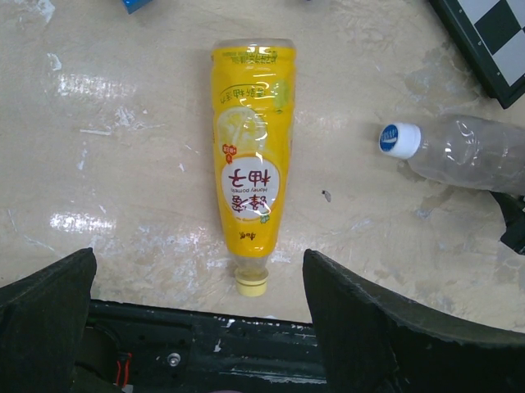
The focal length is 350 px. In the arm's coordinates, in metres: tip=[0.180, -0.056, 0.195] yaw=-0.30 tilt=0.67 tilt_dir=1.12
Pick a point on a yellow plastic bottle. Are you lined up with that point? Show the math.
Yellow plastic bottle: pixel (252, 78)
Going straight down, the gripper lands at: (182, 189)
Error right in the image ≈ 0.047 m
Error up in the image ≈ 0.091 m
Image right, in the arm's axes = (cos(yaw), sin(yaw)) = (cos(-0.30), sin(-0.30)) = (0.955, -0.296)
Image up, in the arm's axes = (-sin(yaw), cos(yaw)) = (0.296, 0.955)
Move = error right × image right + error up × image up = 0.047 × (0.955, -0.296) + 0.091 × (0.296, 0.955) = (0.072, 0.073) m
Target = tip + move = (0.180, -0.056) + (0.072, 0.073) = (0.252, 0.017) m
Length of the move = √(0.072² + 0.073²) = 0.103 m
Lined up (within 0.02 m)? 0.103 ≥ 0.02, so no
